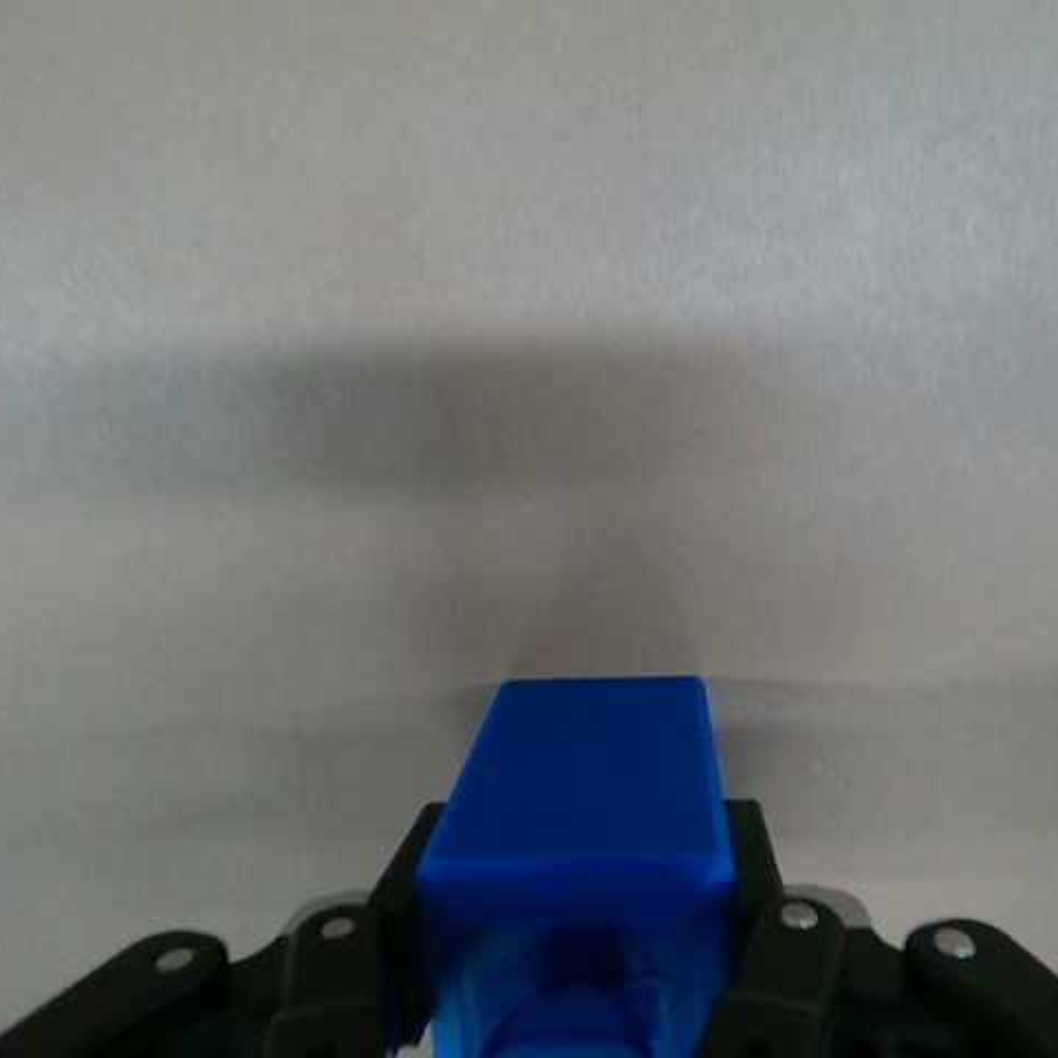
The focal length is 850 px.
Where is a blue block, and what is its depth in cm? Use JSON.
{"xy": [576, 876], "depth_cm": 11.6}
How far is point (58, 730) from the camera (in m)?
0.19
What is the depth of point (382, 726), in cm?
18.8
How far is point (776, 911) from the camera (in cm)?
10.7
